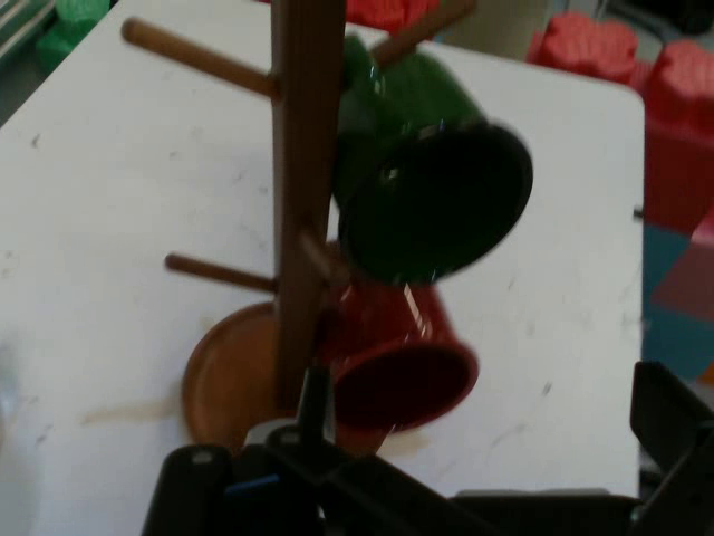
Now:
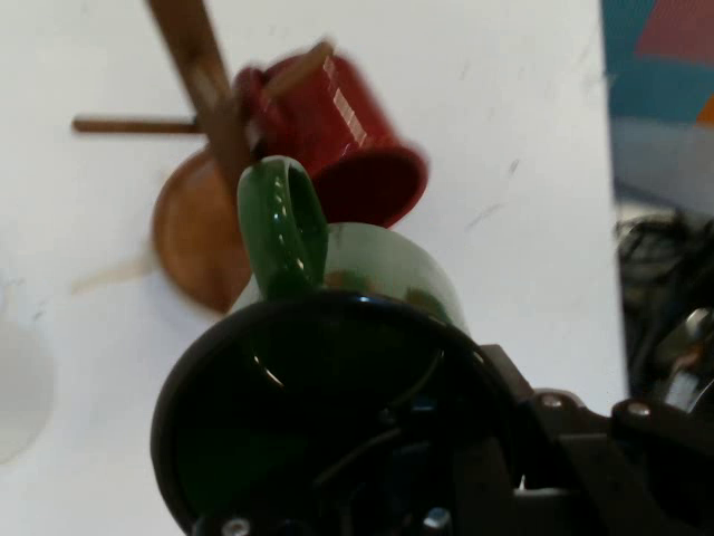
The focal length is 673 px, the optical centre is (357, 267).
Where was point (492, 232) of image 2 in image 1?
[522, 449]
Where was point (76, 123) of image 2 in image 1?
[169, 258]
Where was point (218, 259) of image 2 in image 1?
[241, 418]
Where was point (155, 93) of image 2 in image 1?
[216, 244]
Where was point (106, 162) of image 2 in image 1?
[153, 298]
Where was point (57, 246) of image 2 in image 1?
[82, 371]
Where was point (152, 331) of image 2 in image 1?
[154, 481]
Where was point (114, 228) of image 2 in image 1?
[143, 364]
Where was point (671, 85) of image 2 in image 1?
[679, 339]
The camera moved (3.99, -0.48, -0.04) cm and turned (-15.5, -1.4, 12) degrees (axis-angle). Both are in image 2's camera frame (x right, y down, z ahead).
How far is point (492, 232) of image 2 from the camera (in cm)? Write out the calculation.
Match in image 1: (522, 449)
Lens distortion: small
Corrected for the turn = (522, 449) rotated by (15.5, 1.4, -12) degrees = (549, 226)
Disparity in x = 549 − 492 = 57 px
Pixels from centre = 549 − 357 = 192 px
Depth = (focal length × move right − pixels from centre × move ahead) / disparity = (673 × 3.99 − 192 × (-0.04)) / 57 = (2685.27 − (-7.68)) / 57 = 2692.95 / 57 = 47.2 cm
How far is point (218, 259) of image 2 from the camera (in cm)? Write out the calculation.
Match in image 1: (241, 418)
Lens distortion: small
Corrected for the turn = (241, 418) rotated by (15.5, 1.4, -12) degrees = (275, 253)
Disparity in x = 275 − 218 = 57 px
Pixels from centre = 275 − 357 = -82 px
Depth = (focal length × move right − pixels from centre × move ahead) / disparity = (673 × 3.99 − (-82) × (-0.04)) / 57 = (2685.27 − 3.28) / 57 = 2681.99 / 57 = 47.1 cm
